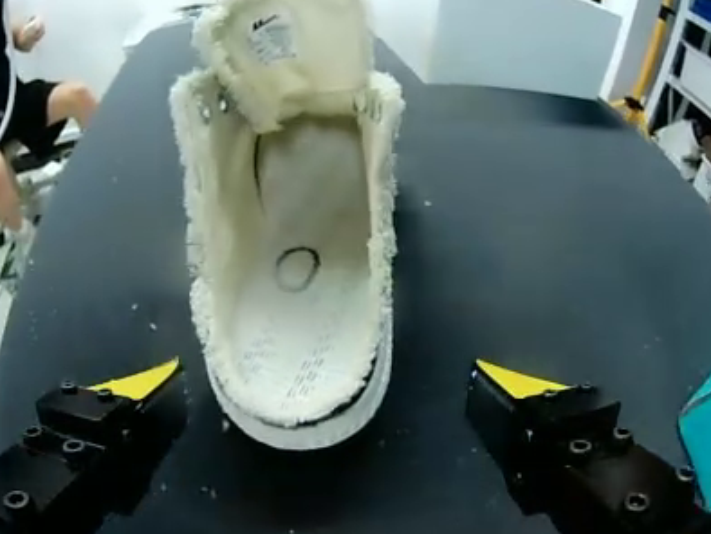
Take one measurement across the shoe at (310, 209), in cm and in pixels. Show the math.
Actual span: about 8.0 cm
Edge pixels: (188, 221), (392, 201)
Span in pixels = sqrt((392 - 188)^2 + (221 - 201)^2) = 205 px
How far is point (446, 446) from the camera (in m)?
0.142
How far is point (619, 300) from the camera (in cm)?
19.4
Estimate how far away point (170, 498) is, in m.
0.120
